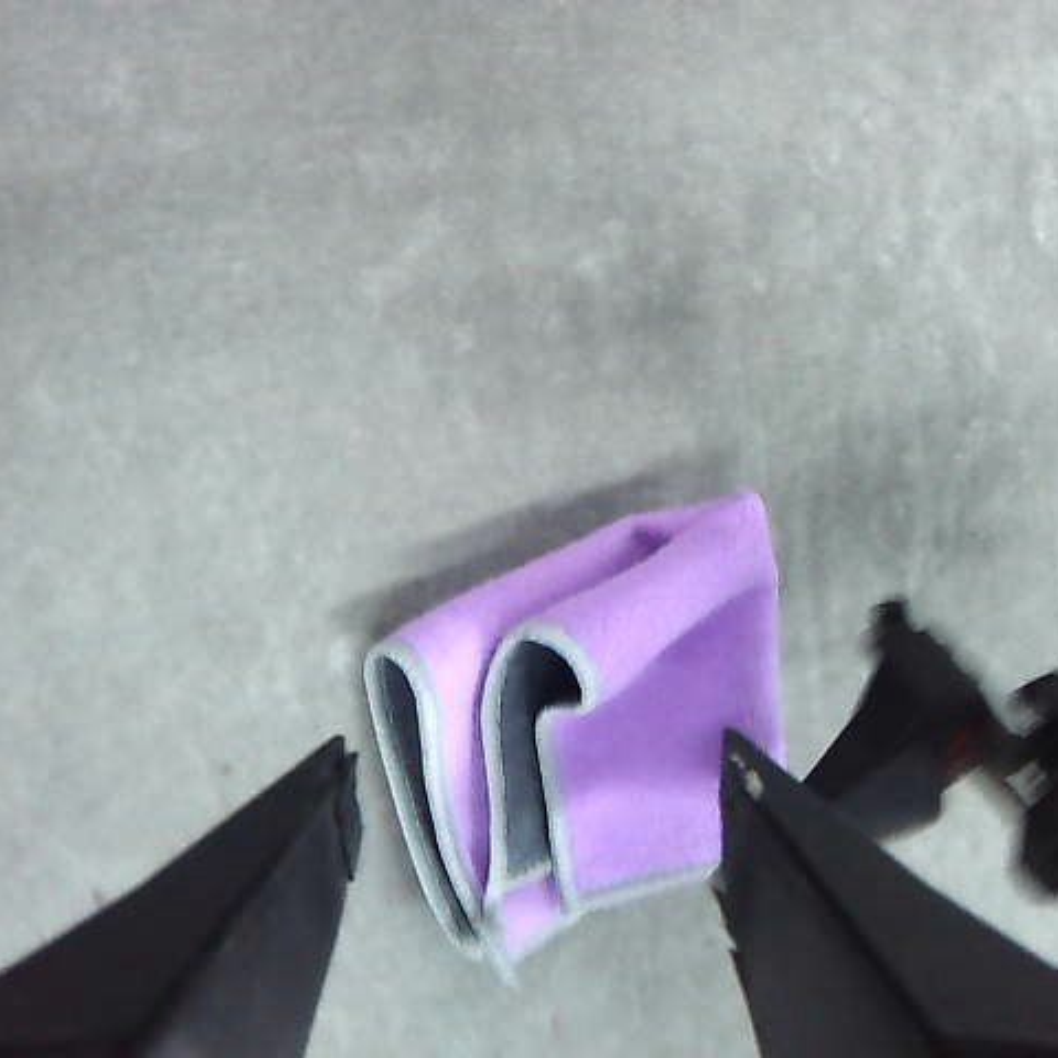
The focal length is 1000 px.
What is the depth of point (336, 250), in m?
0.28
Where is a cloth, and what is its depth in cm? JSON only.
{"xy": [554, 706], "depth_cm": 29.6}
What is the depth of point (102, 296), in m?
0.25
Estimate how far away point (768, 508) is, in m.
0.38
